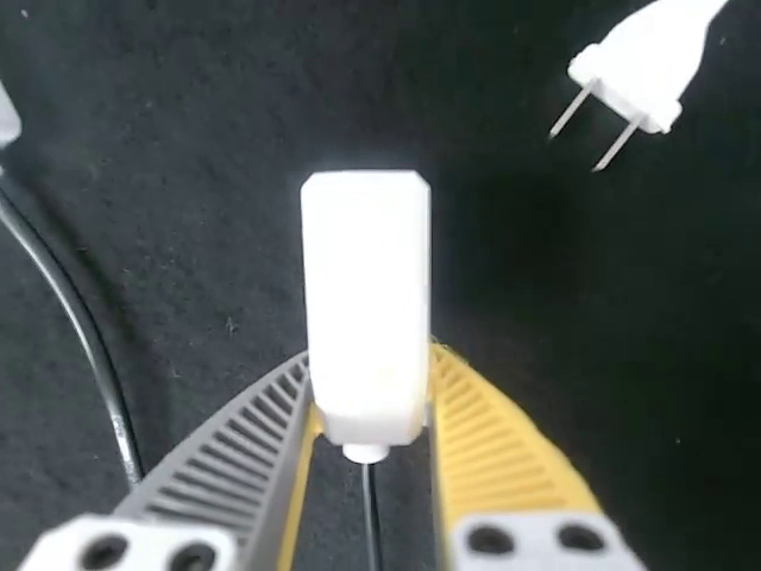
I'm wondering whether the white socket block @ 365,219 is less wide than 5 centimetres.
Yes.

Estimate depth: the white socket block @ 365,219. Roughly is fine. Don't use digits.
Ten centimetres.

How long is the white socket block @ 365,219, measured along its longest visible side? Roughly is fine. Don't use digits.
Six centimetres.

